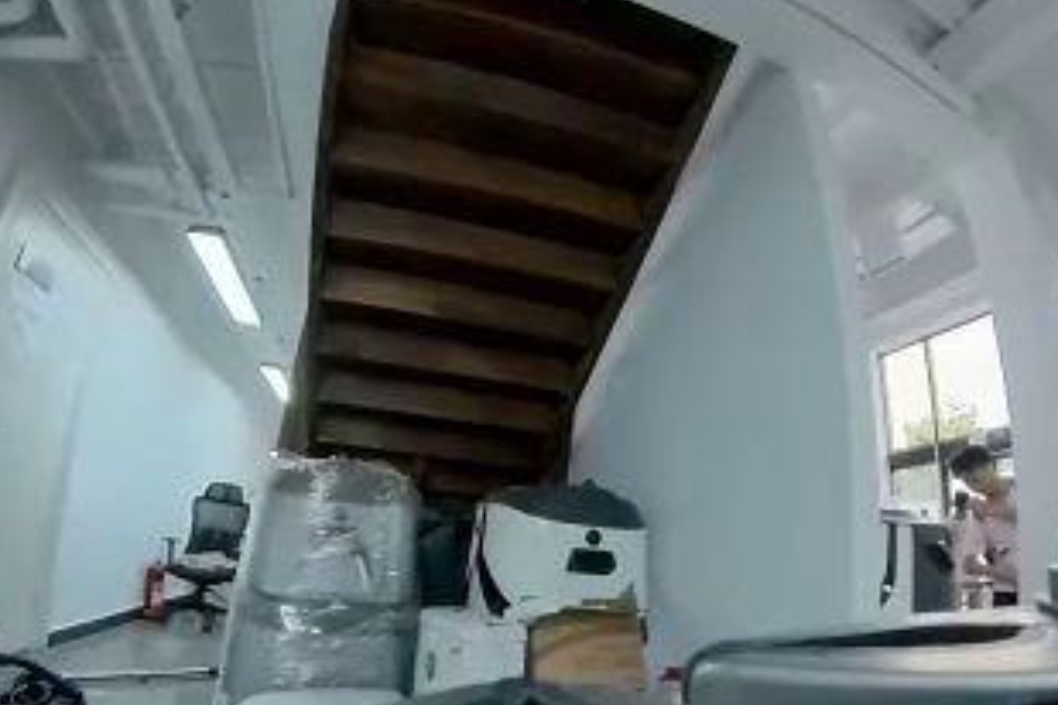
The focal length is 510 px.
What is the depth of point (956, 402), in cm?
607.9
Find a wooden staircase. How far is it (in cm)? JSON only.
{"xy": [477, 189], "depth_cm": 176.7}
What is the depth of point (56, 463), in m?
2.186
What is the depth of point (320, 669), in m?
1.348
